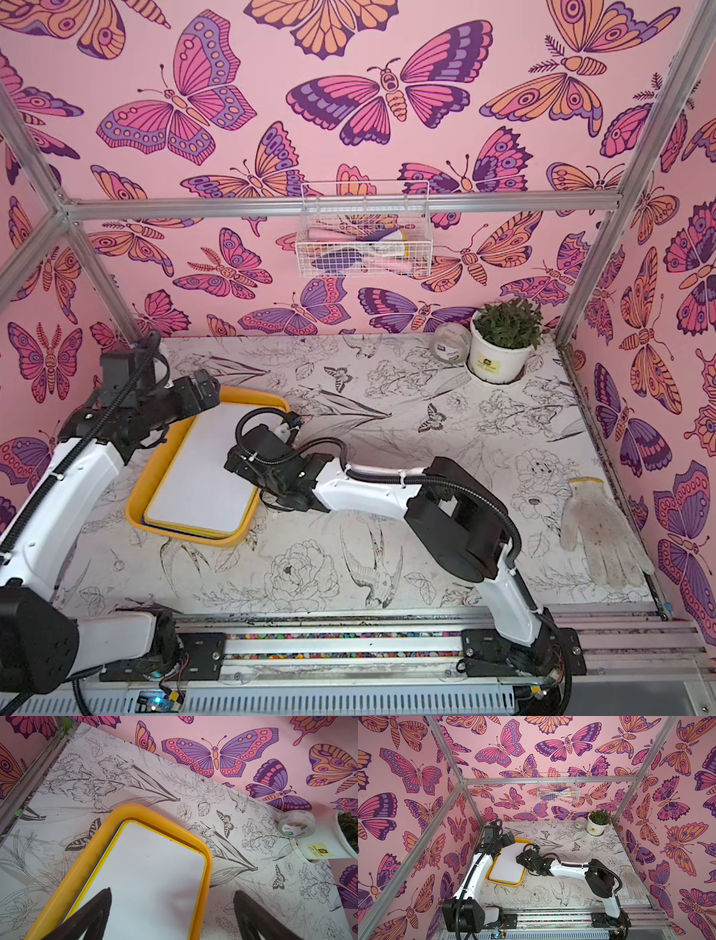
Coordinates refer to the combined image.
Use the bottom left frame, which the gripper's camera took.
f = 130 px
the board at x=151, y=870 side relative to gripper (left/right) = left
